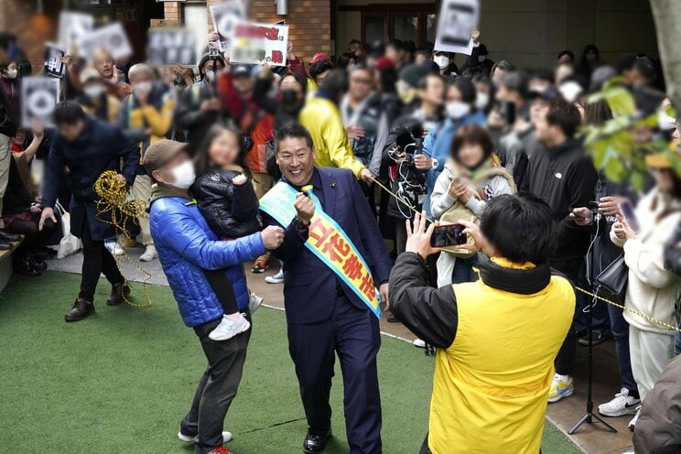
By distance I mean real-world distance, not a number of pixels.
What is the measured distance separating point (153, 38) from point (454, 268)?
379cm

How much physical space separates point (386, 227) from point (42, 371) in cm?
310

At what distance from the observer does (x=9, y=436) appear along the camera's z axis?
16.6 ft

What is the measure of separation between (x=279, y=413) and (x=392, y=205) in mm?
2087

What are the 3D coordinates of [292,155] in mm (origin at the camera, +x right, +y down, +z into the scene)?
(-237, -354, 4332)

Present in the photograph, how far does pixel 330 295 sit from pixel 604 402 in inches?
82.2

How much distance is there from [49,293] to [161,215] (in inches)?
148

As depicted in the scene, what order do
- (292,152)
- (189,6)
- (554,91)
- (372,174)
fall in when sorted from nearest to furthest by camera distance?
(554,91), (189,6), (292,152), (372,174)

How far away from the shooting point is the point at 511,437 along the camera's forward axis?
135 inches

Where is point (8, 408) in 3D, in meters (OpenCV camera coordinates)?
(-2.05, 1.12, 5.44)

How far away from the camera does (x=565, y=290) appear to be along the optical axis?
339cm

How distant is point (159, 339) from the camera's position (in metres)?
6.55

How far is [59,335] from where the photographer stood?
667 centimetres

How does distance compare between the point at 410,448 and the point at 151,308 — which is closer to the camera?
the point at 410,448

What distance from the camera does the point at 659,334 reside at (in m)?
4.67

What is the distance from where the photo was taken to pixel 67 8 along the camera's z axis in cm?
204

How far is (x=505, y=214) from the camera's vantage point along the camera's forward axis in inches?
127

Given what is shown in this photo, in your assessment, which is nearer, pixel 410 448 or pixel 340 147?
pixel 410 448

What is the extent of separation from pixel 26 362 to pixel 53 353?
0.21 metres

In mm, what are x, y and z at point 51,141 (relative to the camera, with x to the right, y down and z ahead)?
(-1906, -565, 5809)

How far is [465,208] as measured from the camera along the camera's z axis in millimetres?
5457

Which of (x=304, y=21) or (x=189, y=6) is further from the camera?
(x=304, y=21)

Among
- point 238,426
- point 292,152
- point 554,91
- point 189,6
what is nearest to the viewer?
point 554,91
